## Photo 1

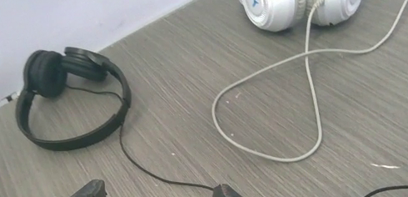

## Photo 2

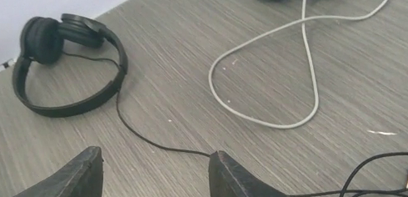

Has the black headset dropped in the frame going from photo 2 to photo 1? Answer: Yes.
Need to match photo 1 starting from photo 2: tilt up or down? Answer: Up.
